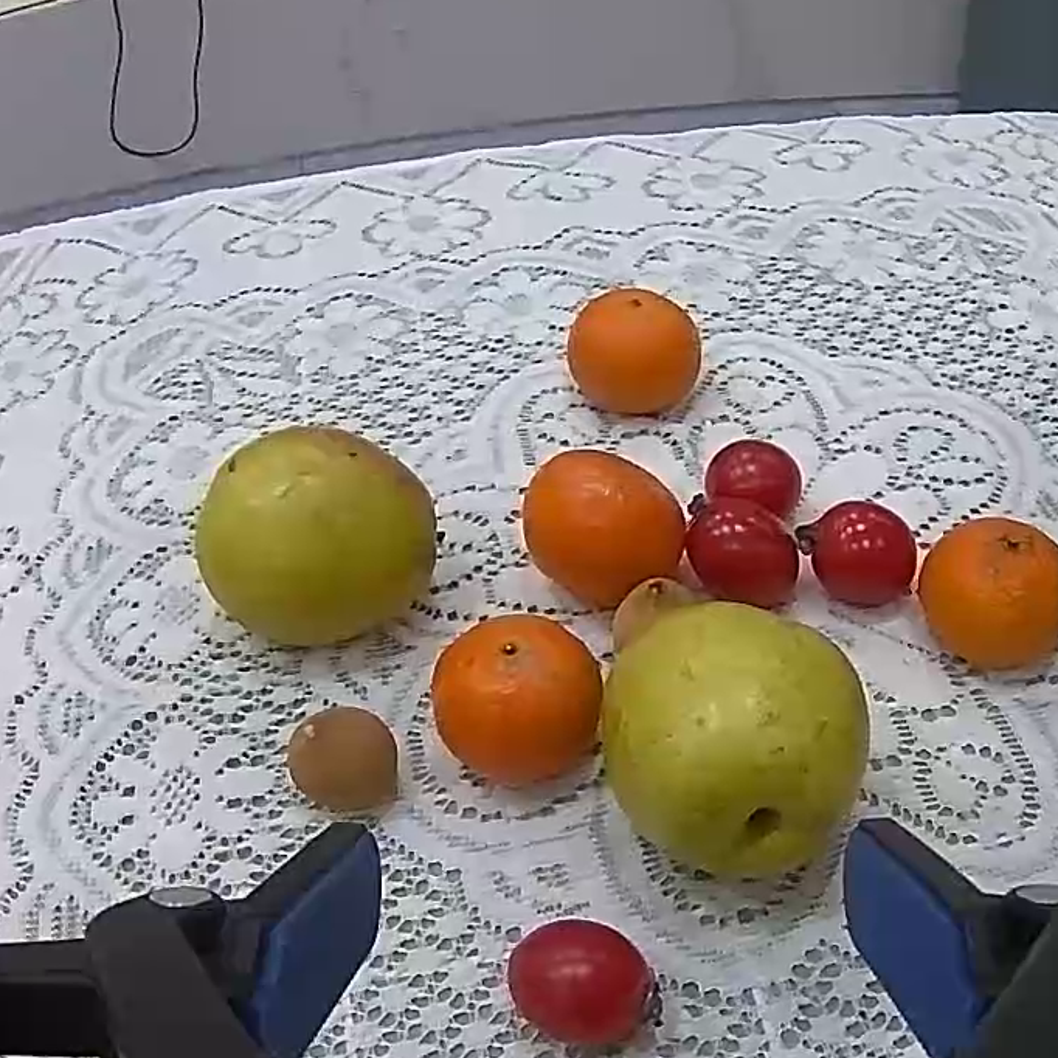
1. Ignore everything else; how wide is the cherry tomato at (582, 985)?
A grasp on the cherry tomato at (582, 985) requires a jaw opening of about 3.2 cm.
